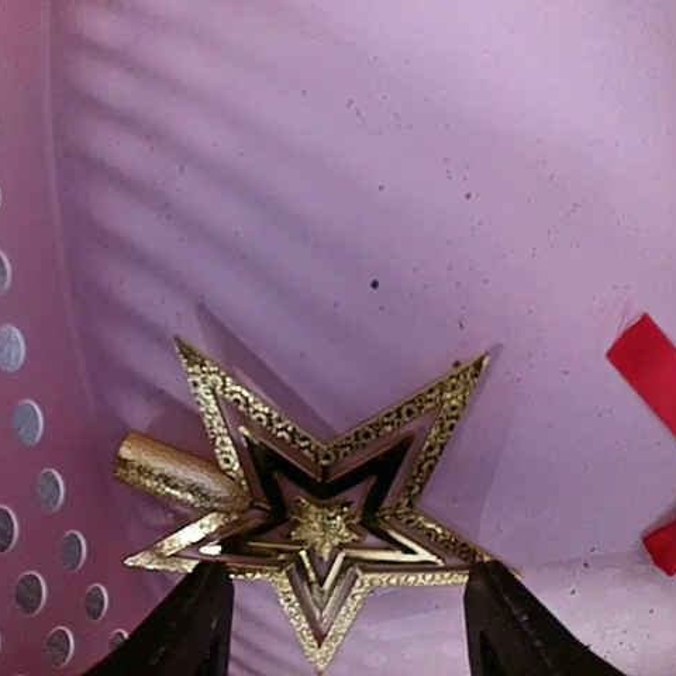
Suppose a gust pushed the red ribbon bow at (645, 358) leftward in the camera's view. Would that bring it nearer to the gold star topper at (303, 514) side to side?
Yes.

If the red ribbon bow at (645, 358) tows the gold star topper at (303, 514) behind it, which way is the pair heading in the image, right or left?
Right.

